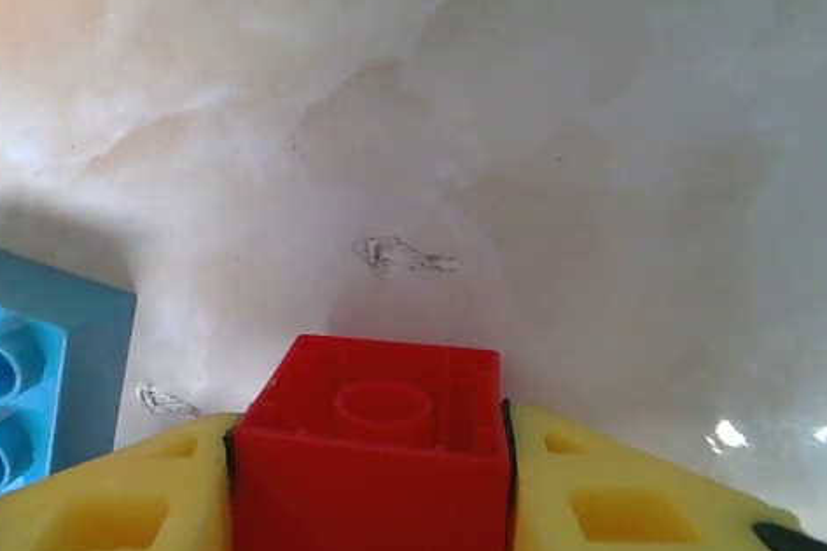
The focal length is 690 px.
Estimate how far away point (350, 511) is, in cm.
7.6
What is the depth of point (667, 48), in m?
0.10
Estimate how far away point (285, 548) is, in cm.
7.8
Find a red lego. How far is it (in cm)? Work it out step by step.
Position in the image: (371, 448)
Opposite edges: (233, 468), (509, 468)
Span in pixels = 509 − 233 = 276 px
Physical span ≈ 2.9 cm
Depth = focal length × physical span ÷ span in pixels = 690 × 2.9 ÷ 276 = 7.2 cm
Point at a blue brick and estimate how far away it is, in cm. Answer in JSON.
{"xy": [9, 347], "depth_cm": 10.3}
